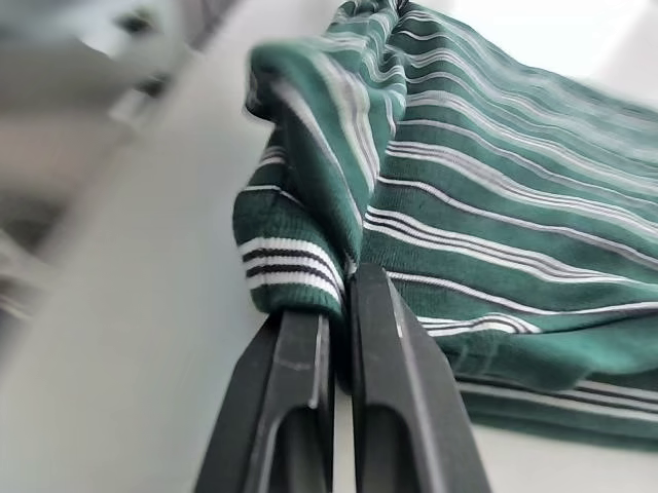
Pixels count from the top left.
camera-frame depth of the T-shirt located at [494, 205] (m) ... 0.13
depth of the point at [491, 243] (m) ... 0.12
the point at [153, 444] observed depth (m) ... 0.10
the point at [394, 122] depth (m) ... 0.14
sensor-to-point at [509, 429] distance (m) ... 0.11
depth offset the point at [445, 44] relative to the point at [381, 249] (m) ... 0.07
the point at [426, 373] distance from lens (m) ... 0.06
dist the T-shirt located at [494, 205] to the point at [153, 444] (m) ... 0.16
